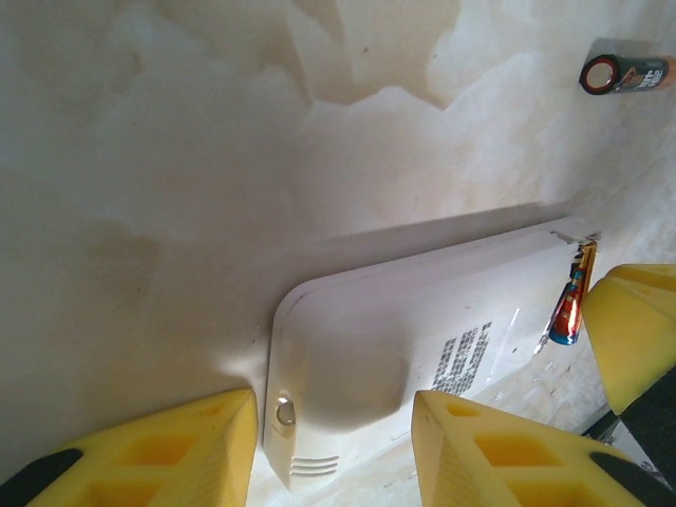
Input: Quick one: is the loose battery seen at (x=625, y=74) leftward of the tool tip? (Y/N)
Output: N
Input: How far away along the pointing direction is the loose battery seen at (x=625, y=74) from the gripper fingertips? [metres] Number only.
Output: 0.051
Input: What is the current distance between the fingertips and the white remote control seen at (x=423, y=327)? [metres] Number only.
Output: 0.028
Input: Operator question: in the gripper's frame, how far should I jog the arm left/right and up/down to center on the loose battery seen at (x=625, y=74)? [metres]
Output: right by 0.077, up by 0.068
